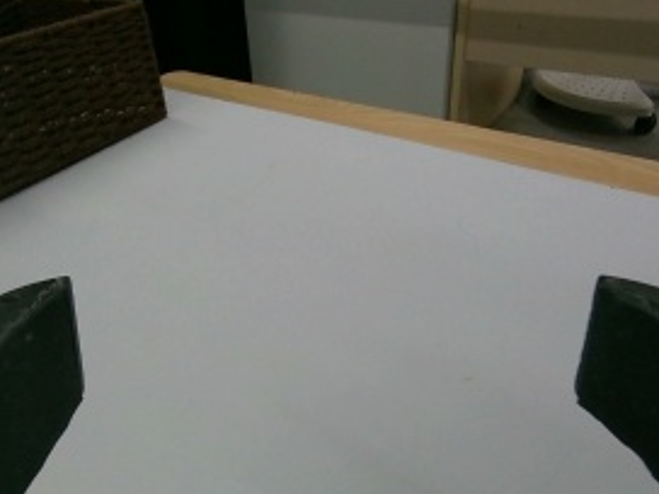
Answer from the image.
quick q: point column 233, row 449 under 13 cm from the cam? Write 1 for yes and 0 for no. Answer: 0
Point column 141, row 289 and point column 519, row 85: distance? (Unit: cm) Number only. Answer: 197.2
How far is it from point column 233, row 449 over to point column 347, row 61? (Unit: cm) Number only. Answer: 156.3
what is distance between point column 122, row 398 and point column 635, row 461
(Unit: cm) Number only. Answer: 24.0
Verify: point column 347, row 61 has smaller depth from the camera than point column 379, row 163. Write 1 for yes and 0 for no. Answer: 0
